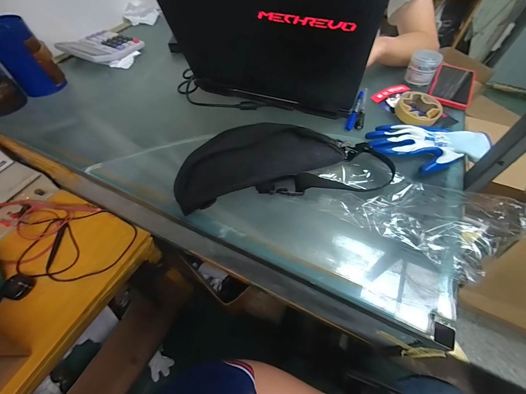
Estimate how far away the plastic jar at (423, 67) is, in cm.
55.1
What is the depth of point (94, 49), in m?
0.638
